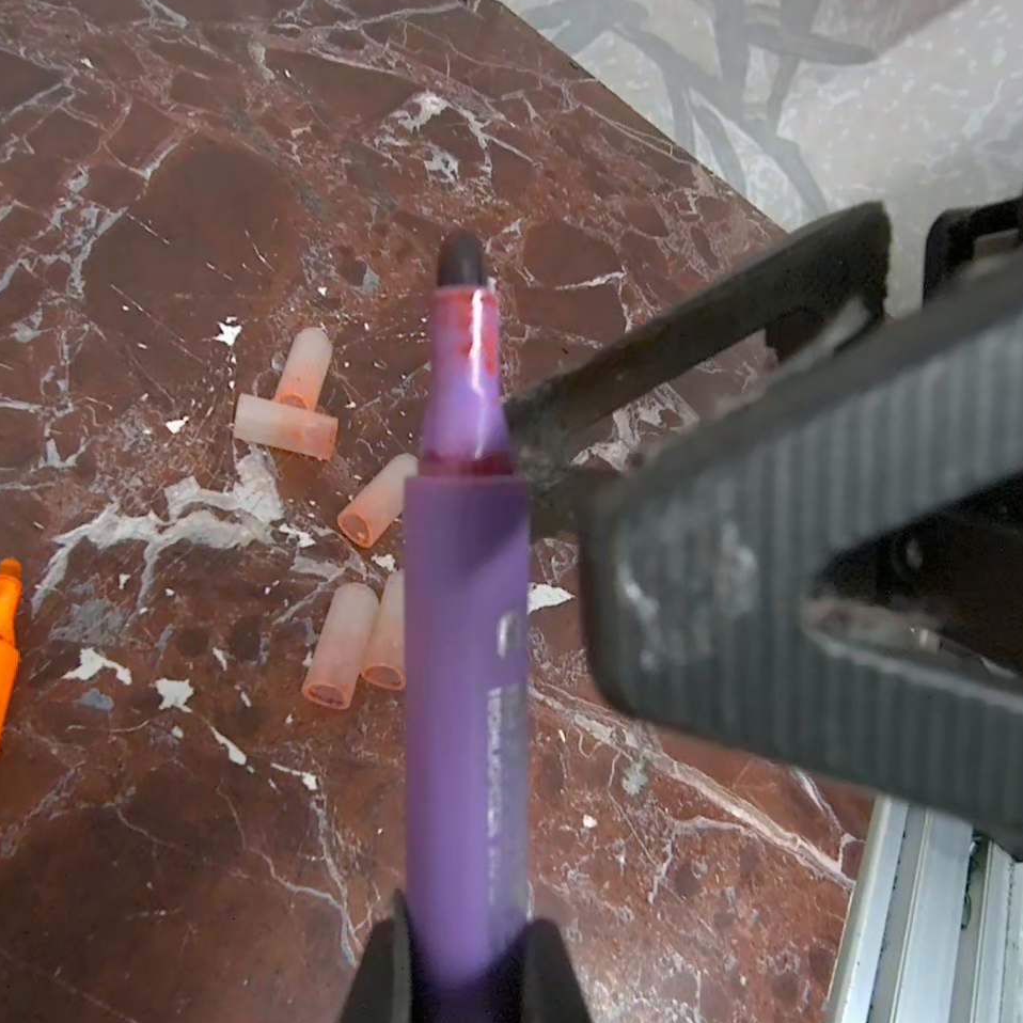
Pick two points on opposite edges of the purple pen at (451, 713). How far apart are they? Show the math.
Actual size ≈ 1.4 cm
Opposite edges: (406, 713), (526, 713)
Size in the image = 526 − 406 = 120 px
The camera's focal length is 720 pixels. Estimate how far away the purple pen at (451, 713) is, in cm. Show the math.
Distance from the camera = focal length × actual size ÷ size in the image = 720 × 1.4 ÷ 120 = 8.4 cm
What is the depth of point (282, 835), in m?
0.203
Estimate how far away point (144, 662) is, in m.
0.213
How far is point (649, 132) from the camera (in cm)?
52.9
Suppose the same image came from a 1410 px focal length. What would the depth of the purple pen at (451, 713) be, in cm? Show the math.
Distance from the camera = focal length × actual size ÷ size in the image = 1410 × 1.4 ÷ 120 = 16.4 cm
